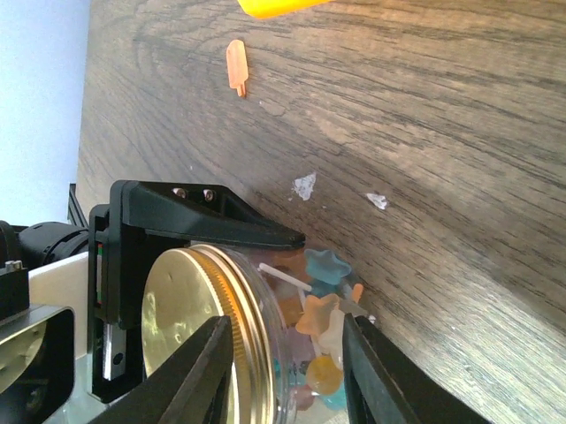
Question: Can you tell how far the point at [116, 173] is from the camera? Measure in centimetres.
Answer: ~40.9 centimetres.

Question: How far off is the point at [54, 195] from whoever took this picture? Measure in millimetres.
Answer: ~630 millimetres.

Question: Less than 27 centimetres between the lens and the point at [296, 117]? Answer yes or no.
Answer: Yes.

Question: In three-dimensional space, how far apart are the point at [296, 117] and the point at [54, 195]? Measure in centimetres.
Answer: ~62.5 centimetres.

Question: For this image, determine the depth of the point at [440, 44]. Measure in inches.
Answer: ~4.7 inches.

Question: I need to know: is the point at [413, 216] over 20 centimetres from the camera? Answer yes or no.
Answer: No.

